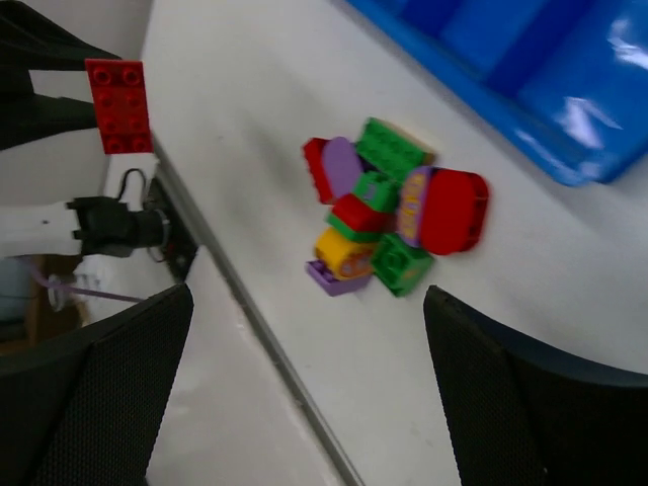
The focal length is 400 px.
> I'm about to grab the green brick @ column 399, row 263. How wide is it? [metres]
0.045 metres
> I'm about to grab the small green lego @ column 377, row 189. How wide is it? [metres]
0.036 metres
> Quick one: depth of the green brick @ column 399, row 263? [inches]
12.3 inches
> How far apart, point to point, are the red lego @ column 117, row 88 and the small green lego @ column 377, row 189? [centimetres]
19.3 centimetres
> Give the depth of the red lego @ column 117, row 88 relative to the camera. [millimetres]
246 millimetres
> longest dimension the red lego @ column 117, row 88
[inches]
2.4 inches
